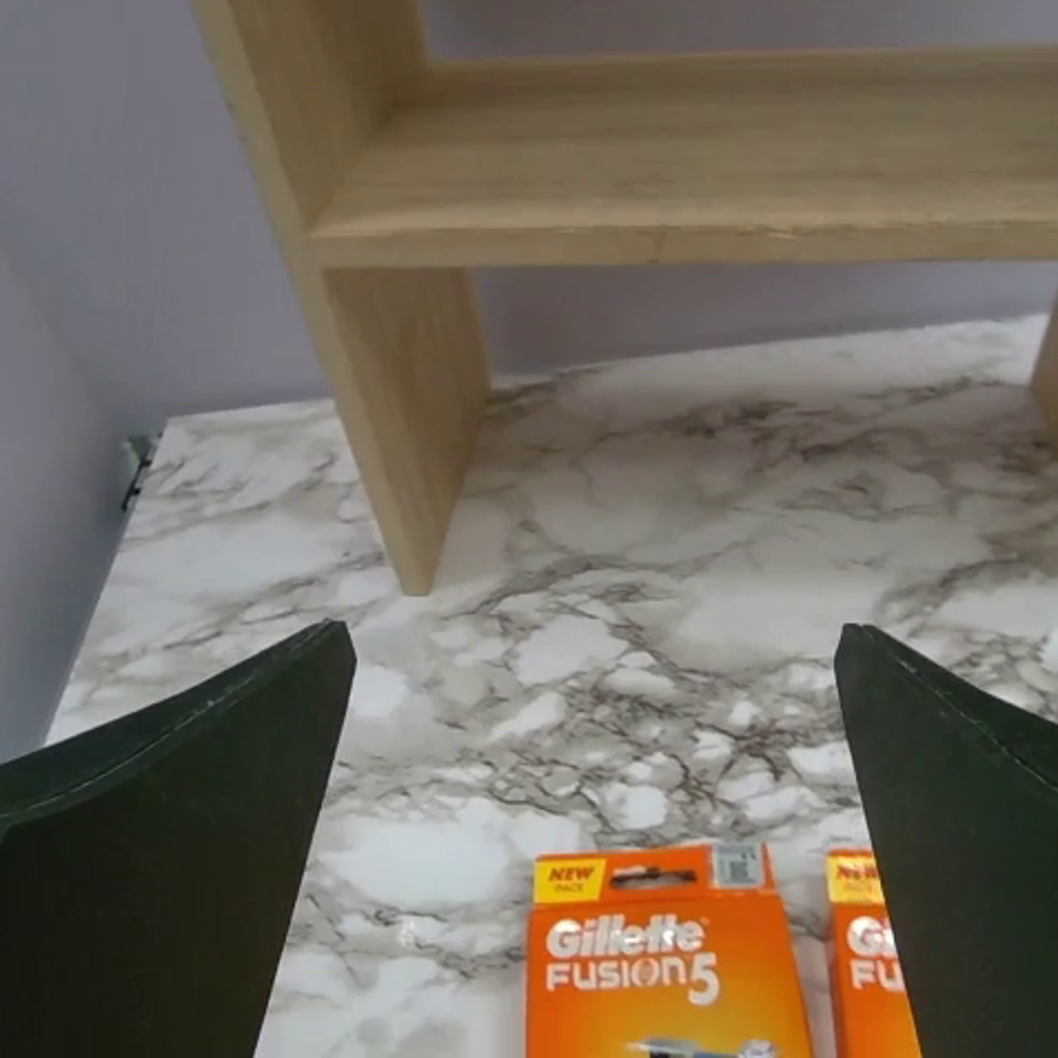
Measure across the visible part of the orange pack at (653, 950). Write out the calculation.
True span ≈ 9.8 cm
Opposite edges: (529, 950), (790, 950)
Apparent span = 790 - 529 = 261 px
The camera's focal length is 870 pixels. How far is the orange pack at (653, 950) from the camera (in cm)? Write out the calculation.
Depth = focal length * true span / apparent span = 870 * 9.8 / 261 = 32.7 cm
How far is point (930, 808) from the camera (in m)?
0.106
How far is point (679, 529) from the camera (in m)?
0.510
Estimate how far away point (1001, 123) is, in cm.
36.9
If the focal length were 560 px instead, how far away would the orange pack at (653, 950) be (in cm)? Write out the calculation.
Depth = focal length * true span / apparent span = 560 * 9.8 / 261 = 21.0 cm
